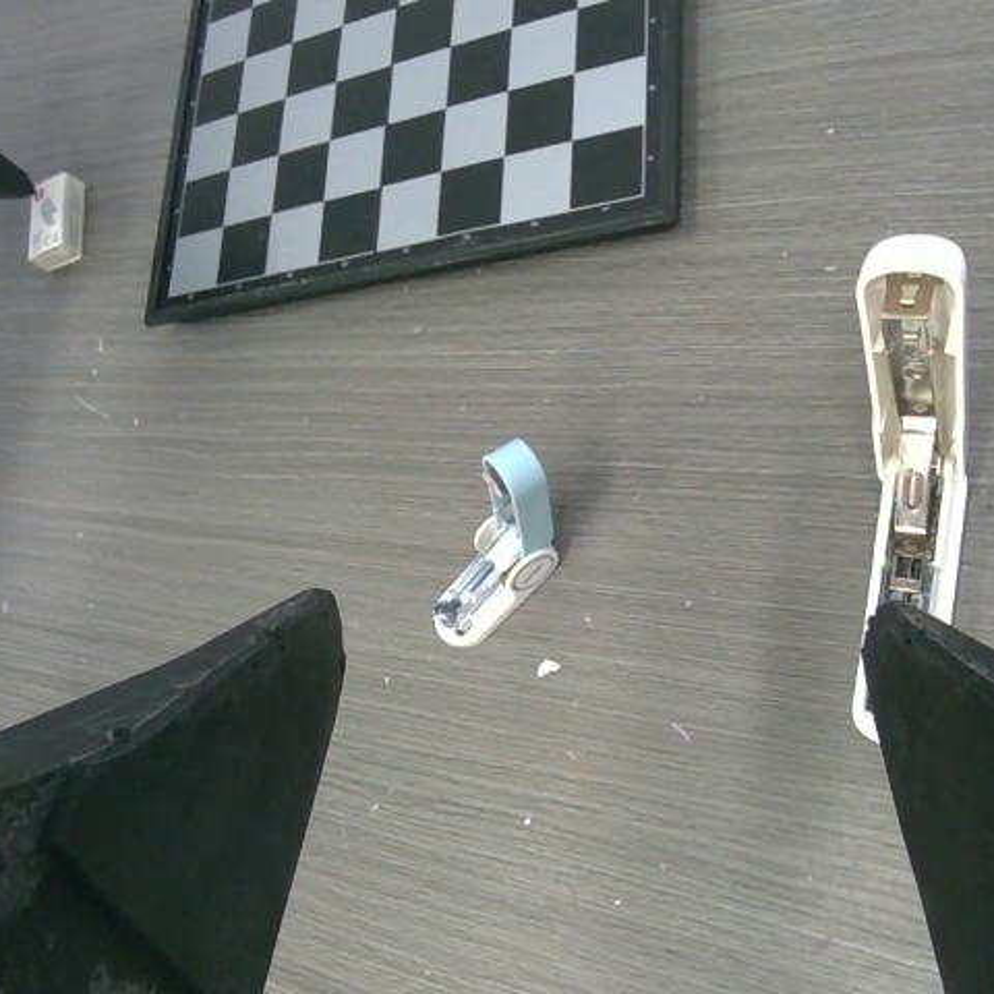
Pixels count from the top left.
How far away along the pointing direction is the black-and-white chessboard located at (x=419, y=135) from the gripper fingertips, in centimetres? 34.6 cm
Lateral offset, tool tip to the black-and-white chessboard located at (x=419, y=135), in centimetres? left 9.5 cm
